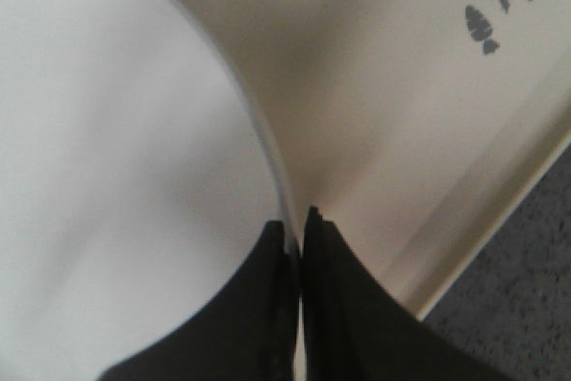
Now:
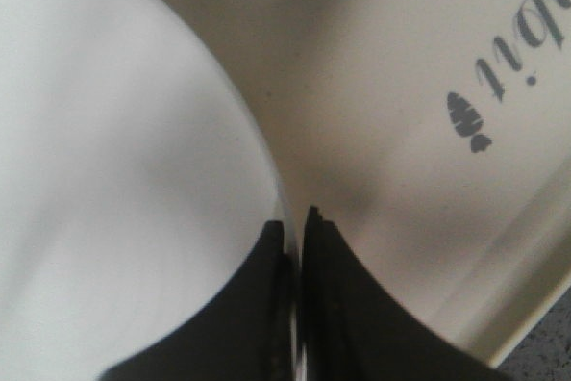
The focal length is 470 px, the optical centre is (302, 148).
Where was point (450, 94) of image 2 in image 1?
[468, 7]
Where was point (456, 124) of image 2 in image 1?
[471, 31]
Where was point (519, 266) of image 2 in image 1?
[521, 148]
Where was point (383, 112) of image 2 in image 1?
[414, 21]
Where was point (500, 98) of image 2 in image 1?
[506, 11]
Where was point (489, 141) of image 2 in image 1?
[498, 45]
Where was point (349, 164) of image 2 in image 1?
[386, 62]
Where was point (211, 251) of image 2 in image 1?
[274, 132]
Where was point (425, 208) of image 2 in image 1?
[445, 99]
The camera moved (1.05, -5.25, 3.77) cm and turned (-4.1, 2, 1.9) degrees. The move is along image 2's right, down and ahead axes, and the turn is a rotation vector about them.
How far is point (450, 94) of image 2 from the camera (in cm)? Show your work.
Same point in image 1: (468, 7)
Lens distortion: small
Corrected for the turn = (468, 7) rotated by (4.1, -2, -1.9) degrees = (448, -34)
Parallax in y = -34 - 94 = -128 px
Pixels from centre = -34 - 148 = -182 px
Depth = (focal length × move down - pixels from centre × move ahead) / parallax = (470 × (-5.25) - (-182) × 3.77) / (-128) = (-2467.5 - (-686.14)) / (-128) = -1781.36 / (-128) = 13.9 cm
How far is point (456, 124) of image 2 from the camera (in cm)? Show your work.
Same point in image 1: (471, 31)
Lens distortion: small
Corrected for the turn = (471, 31) rotated by (4.1, -2, -1.9) degrees = (451, -9)
Parallax in y = -9 - 124 = -133 px
Pixels from centre = -9 - 148 = -157 px
Depth = (focal length × move down - pixels from centre × move ahead) / parallax = (470 × (-5.25) - (-157) × 3.77) / (-133) = (-2467.5 - (-591.89)) / (-133) = -1875.61 / (-133) = 14.1 cm
